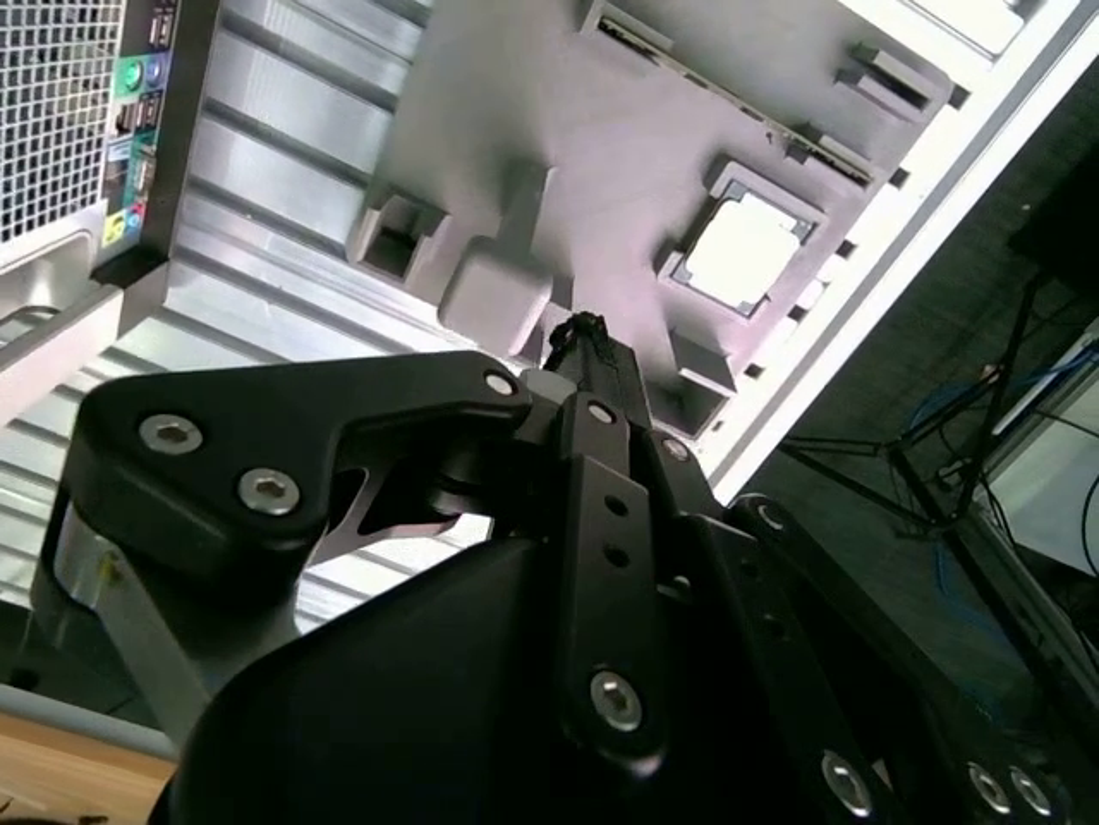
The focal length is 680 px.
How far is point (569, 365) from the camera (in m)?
0.15
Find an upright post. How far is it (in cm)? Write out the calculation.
Position in the image: (498, 293)
Edges: (476, 237), (551, 275)
Apparent size = sqrt((551 - 476)^2 + (275 - 237)^2) = 84 px
True size ≈ 2.5 cm
Depth = focal length * true size / apparent size = 680 * 2.5 / 84 = 20.2 cm
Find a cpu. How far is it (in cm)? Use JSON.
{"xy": [742, 253], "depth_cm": 32.4}
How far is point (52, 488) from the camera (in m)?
0.44
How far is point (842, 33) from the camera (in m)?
0.29
